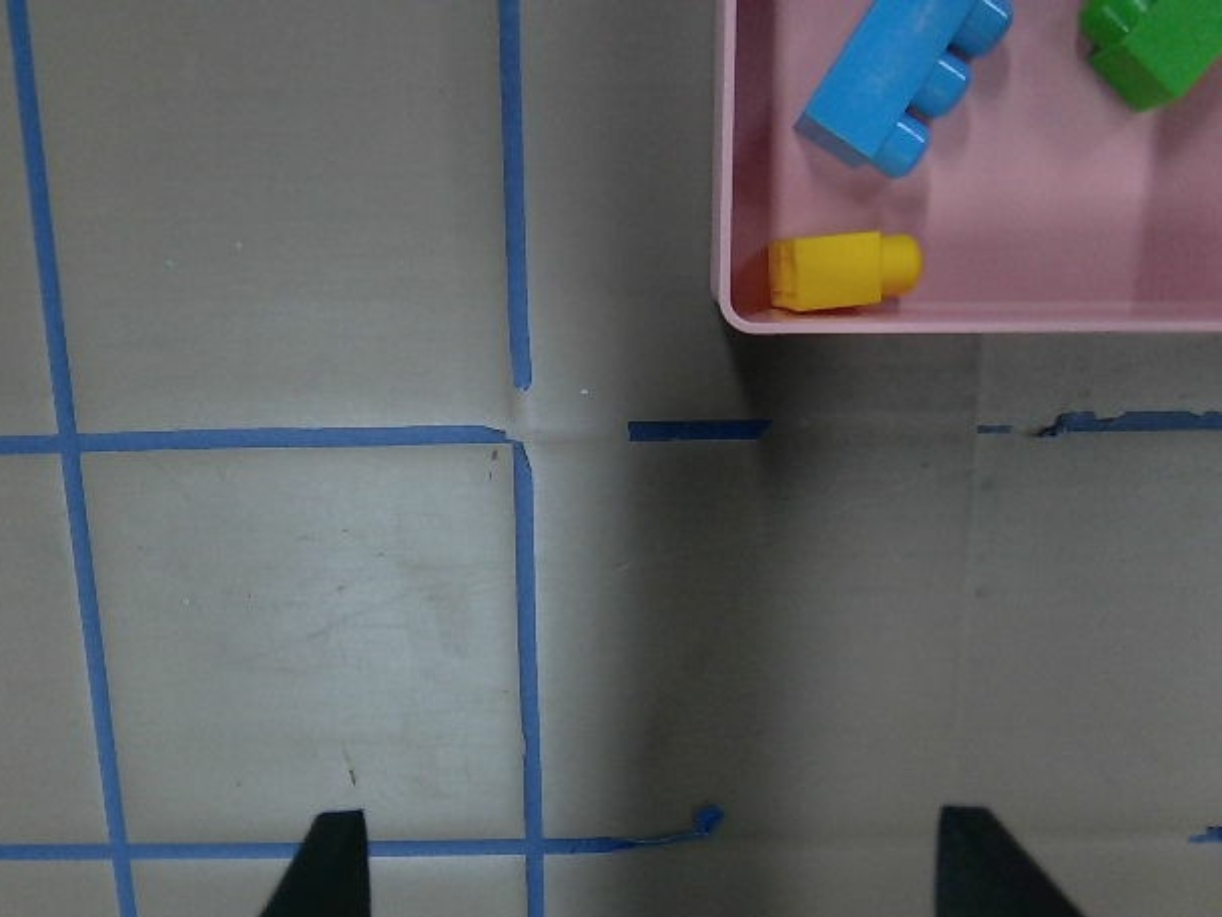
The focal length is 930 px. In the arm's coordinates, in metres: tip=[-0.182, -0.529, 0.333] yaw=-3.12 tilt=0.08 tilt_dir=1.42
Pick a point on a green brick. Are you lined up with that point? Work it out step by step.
Green brick: at (1156, 45)
Going straight down, the gripper lands at: (617, 475)
Offset right in the image ≈ 0.242 m
Offset up in the image ≈ 0.204 m
Image right, in the arm's axes = (cos(yaw), sin(yaw)) = (cos(-3.12), sin(-3.12)) = (-1.000, -0.022)
Image up, in the arm's axes = (-sin(yaw), cos(yaw)) = (0.022, -1.000)
Move = offset right * image right + offset up * image up = 0.242 * (-1.000, -0.022) + 0.204 * (0.022, -1.000) = (-0.238, -0.209) m
Goal = tip + move = (-0.182, -0.529) + (-0.238, -0.209) = (-0.420, -0.738) m
Distance to move = sqrt((-0.238)^2 + (-0.209)^2) = 0.317 m
Lined up (within 0.02 m)? 0.317 >= 0.02, so no
